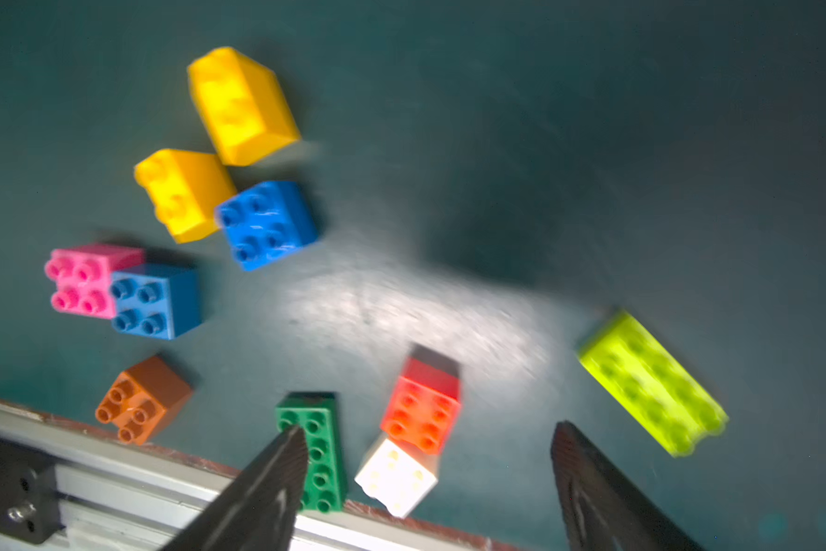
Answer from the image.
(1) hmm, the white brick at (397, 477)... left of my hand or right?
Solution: left
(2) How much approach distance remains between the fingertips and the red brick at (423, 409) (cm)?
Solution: about 4.9 centimetres
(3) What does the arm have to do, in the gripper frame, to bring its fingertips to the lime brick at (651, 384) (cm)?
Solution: right by 10.9 centimetres, down by 2.5 centimetres and forward by 4.8 centimetres
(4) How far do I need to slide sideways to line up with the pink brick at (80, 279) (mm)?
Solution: left by 180 millimetres
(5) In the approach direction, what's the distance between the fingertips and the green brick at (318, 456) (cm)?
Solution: about 5.5 centimetres
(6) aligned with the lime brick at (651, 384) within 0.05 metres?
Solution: no
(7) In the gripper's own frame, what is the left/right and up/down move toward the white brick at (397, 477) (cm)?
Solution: left by 1.2 centimetres and down by 8.2 centimetres
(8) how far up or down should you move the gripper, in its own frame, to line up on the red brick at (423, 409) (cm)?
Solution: down by 4.2 centimetres
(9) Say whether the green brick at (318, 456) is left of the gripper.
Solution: yes
